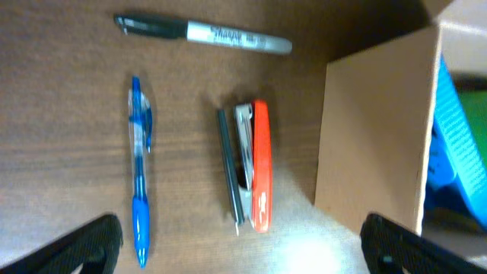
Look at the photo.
Prompt: How far forward, along the gripper's axis, is the pen located at (139, 106) from the tips of the jaws?
Response: 10.2 centimetres.

Prompt: How far forward, along the gripper's axis, is the black-capped Sharpie marker located at (160, 27) from the tips of the jaws?
Response: 12.9 centimetres.

Prompt: Before grasping the black-capped Sharpie marker located at (160, 27), what lateral and vertical alignment move is needed?
Response: 6.2 centimetres left / 6.6 centimetres up.

Prompt: Tell me which way, left or right, the TCP should go for the pen located at (139, 106).
Response: Left.

Prompt: From the camera's perspective on the wrist, up or down to point at the pen located at (139, 106)?
Response: Up.

